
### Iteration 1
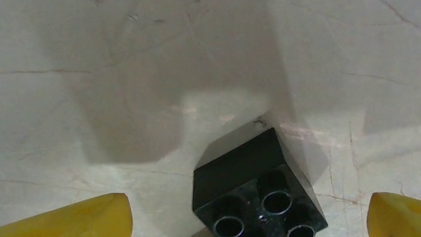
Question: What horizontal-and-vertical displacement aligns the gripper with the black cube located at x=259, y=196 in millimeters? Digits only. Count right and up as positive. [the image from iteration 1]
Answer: 3, 4


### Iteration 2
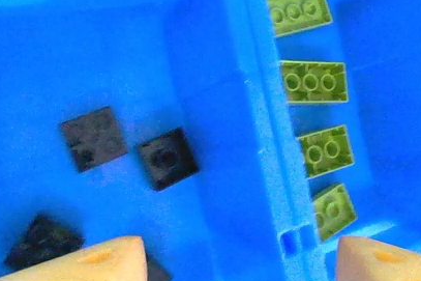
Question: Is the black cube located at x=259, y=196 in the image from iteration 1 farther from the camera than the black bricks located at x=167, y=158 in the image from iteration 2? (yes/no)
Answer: No.

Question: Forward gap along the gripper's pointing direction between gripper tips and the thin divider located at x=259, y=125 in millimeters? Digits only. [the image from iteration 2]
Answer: 99

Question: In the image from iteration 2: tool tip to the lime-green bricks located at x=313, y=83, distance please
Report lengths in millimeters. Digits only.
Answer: 234

